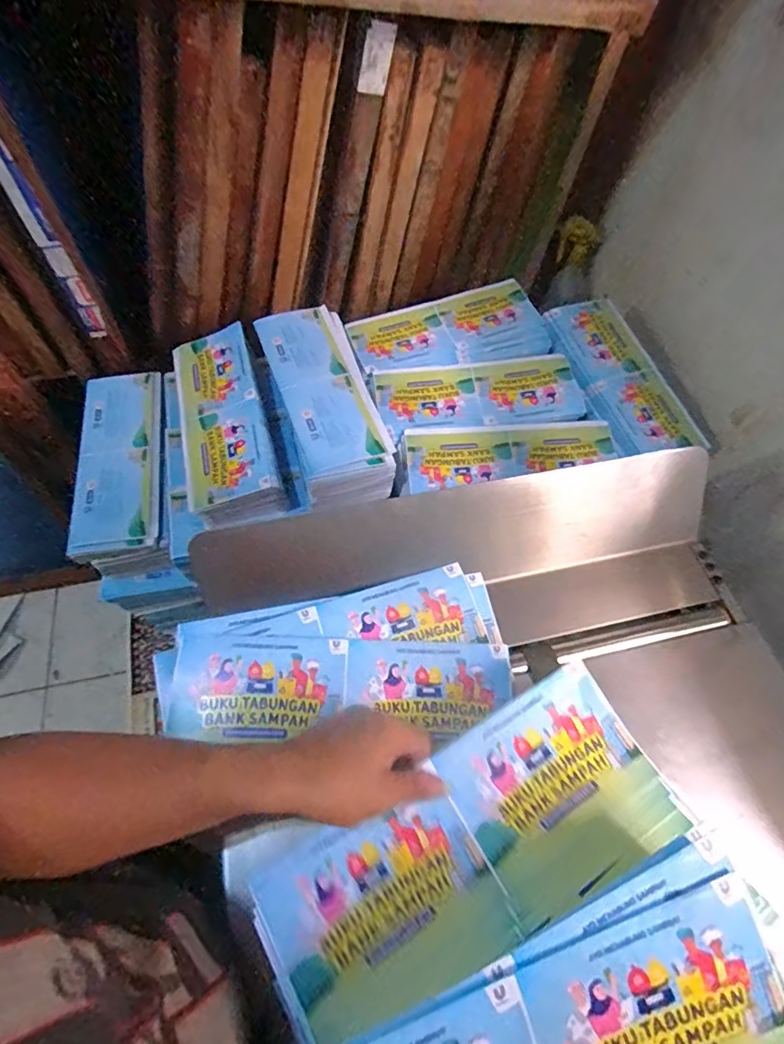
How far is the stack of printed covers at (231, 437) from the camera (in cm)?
74.4
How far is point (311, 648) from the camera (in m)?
0.482
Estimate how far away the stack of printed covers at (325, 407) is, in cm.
73.6
